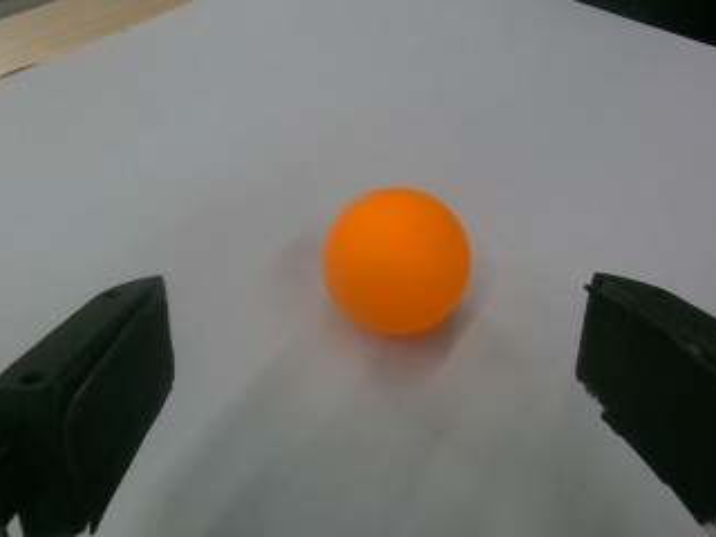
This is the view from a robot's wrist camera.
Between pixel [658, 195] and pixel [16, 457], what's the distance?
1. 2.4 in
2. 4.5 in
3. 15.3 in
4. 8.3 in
4
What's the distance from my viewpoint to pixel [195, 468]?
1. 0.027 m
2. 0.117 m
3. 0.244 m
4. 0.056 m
2
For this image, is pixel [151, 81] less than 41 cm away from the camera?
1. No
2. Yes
2
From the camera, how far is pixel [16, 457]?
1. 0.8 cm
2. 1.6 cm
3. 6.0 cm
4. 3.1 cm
3
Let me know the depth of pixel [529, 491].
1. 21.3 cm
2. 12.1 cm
2
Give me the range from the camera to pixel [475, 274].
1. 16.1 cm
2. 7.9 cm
1
